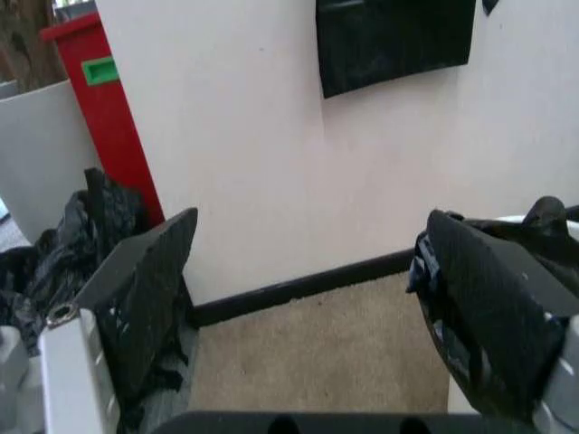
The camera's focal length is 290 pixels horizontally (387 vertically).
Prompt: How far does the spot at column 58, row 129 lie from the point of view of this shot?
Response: Around 72.4 cm.

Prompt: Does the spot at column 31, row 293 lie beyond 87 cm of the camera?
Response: No.

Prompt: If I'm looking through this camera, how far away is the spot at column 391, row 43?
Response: Around 56.9 cm.

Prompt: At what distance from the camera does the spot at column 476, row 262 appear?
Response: Around 9.3 cm.

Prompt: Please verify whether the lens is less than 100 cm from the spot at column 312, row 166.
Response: Yes.

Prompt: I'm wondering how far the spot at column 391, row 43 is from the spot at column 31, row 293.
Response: Around 75.5 cm.

